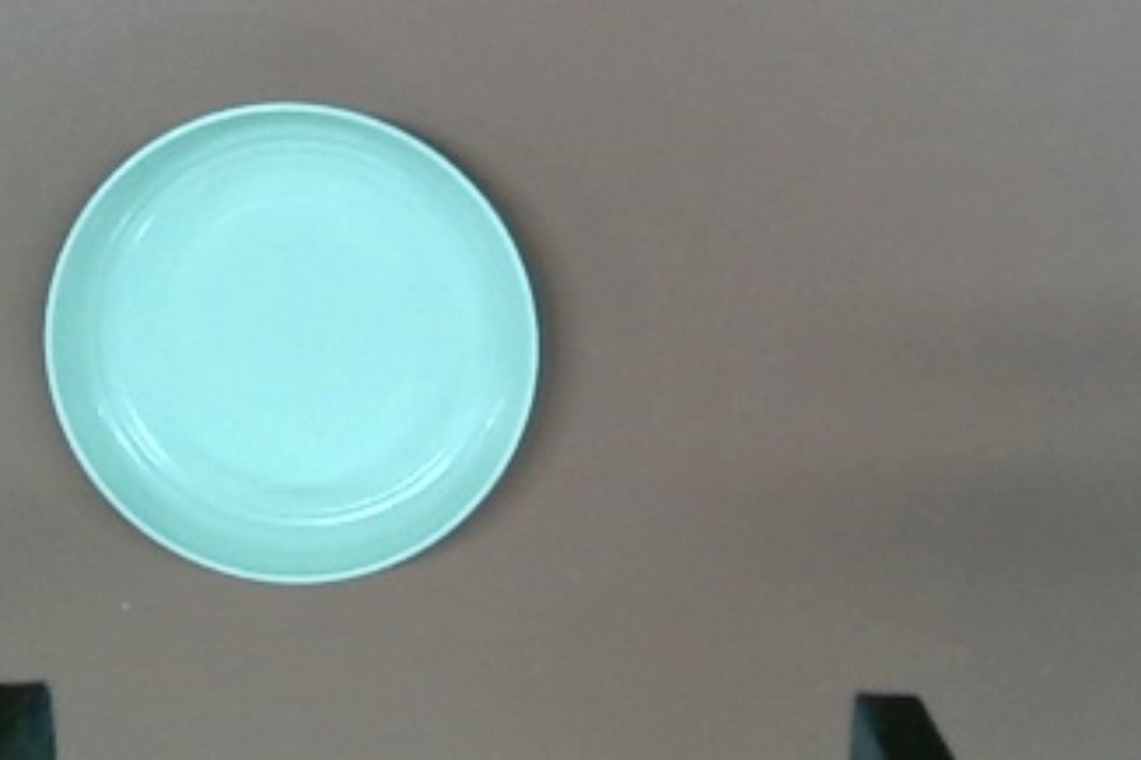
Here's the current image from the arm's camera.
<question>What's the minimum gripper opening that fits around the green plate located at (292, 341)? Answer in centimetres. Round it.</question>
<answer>20 cm</answer>
